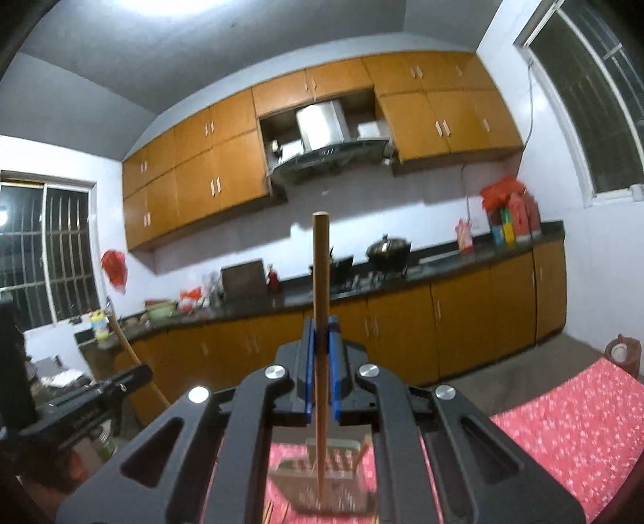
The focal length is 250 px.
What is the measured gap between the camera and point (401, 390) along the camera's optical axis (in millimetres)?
67

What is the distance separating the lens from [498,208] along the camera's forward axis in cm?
158.5

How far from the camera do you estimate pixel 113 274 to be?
1.642m

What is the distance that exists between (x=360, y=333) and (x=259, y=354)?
65.7 cm

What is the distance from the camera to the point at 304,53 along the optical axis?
60.27 inches

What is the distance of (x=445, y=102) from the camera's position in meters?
1.374

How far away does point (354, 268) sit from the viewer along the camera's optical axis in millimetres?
1898

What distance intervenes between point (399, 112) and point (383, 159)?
41.3 centimetres

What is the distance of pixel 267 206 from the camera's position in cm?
191.6

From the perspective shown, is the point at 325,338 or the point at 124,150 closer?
the point at 325,338

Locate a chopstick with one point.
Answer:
(363, 446)

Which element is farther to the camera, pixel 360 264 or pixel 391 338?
pixel 360 264

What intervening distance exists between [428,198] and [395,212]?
309mm

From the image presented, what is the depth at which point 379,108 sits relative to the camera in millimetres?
1520

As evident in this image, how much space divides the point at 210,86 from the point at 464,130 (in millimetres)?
2170

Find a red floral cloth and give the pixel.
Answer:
(572,427)

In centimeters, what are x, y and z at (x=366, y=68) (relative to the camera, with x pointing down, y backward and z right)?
(-148.2, -143.9, 34.6)

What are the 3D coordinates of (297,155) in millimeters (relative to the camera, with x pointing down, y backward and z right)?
(-686, -1480, -154)

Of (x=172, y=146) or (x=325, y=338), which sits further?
(x=172, y=146)
